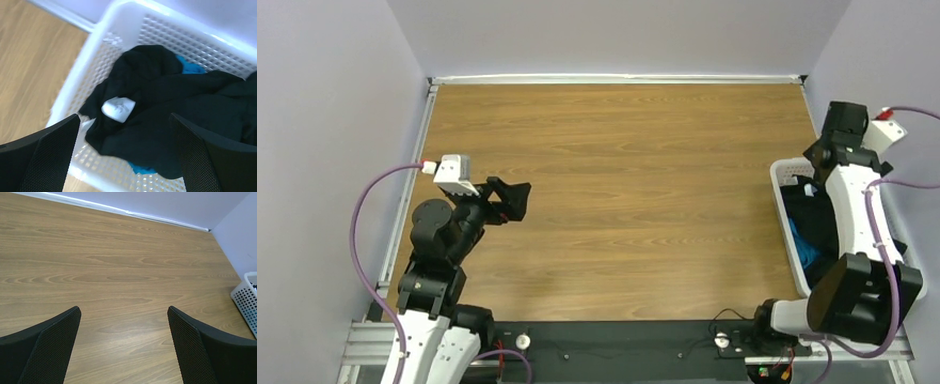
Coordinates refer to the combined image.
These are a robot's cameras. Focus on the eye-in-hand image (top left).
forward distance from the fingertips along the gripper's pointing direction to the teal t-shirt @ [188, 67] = 5.4 inches
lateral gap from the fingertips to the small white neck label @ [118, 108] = left: 0.4 inches
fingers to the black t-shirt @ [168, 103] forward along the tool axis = 2.2 inches
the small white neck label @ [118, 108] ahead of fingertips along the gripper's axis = 2.6 inches
